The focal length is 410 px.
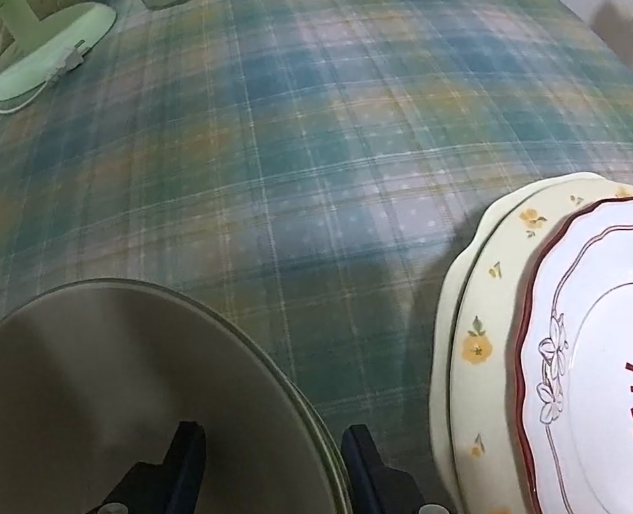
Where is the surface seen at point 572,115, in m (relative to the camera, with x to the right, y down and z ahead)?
(0.190, -0.113, 0.252)

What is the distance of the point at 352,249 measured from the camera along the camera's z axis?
0.672 ft

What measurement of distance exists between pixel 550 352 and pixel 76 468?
172 mm

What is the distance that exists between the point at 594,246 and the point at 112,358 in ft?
0.605

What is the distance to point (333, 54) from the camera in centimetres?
28.9

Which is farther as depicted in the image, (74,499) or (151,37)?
(151,37)

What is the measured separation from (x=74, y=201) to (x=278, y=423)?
23.1 centimetres

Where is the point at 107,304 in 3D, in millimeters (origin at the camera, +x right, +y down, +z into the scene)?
(-51, 10, 92)

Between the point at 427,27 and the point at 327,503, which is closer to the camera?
the point at 327,503

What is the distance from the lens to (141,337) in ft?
0.318

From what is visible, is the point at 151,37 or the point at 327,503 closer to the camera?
the point at 327,503

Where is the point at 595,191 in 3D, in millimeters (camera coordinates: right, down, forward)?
(133, -37, 164)

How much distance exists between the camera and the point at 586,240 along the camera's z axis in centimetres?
14.7

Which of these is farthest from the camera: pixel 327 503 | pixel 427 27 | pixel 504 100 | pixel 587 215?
pixel 427 27

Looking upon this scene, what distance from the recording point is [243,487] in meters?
0.102

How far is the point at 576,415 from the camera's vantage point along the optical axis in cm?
13.3

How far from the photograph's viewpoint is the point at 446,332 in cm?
14.3

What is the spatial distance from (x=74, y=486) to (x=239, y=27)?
1.174ft

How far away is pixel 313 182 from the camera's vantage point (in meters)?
0.227

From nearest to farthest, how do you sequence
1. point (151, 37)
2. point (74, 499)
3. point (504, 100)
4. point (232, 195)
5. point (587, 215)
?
point (74, 499) < point (587, 215) < point (232, 195) < point (504, 100) < point (151, 37)

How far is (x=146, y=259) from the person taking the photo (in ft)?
0.695

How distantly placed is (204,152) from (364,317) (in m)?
0.143

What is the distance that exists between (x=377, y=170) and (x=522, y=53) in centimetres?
20.1
